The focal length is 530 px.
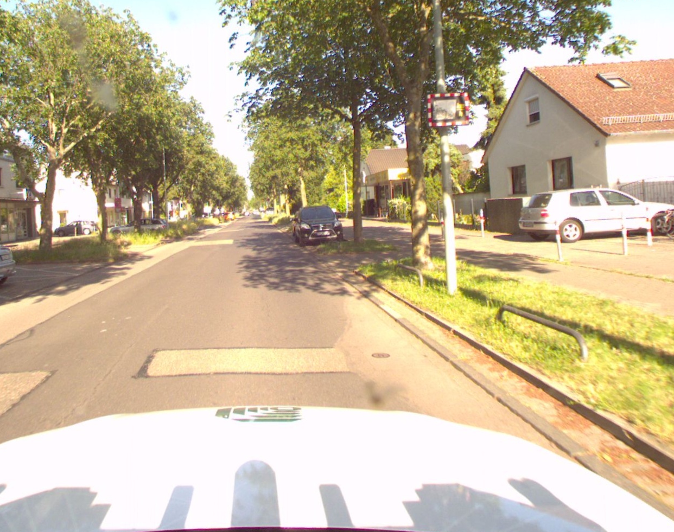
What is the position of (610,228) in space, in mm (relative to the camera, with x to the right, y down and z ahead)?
(7194, -1103, 15696)

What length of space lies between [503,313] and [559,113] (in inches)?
671

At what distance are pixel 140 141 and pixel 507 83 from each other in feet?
67.5

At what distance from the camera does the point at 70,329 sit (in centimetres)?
687

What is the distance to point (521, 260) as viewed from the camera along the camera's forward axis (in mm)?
12461

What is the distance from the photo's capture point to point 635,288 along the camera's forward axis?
843cm

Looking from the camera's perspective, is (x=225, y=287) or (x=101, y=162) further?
(x=101, y=162)

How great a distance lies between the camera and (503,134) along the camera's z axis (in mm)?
25456

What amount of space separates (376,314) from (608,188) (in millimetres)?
10843

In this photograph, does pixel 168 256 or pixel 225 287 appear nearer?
pixel 225 287

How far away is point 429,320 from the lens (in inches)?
286

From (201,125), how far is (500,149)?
24.2 metres

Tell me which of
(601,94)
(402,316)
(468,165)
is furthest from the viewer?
(468,165)

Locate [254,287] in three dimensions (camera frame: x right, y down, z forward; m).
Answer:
(-1.70, 0.40, 10.36)

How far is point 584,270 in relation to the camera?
10.5m

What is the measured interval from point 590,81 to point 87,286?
19.7 m

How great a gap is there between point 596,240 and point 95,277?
13.5 meters

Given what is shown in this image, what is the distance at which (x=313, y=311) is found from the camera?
316 inches

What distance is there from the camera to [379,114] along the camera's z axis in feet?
57.6

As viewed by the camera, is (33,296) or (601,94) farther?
(601,94)

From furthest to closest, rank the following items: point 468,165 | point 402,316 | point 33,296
point 468,165 → point 33,296 → point 402,316

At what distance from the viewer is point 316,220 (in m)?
21.8

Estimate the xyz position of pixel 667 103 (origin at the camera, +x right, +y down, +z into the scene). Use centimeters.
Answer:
(1116, -566, 1989)
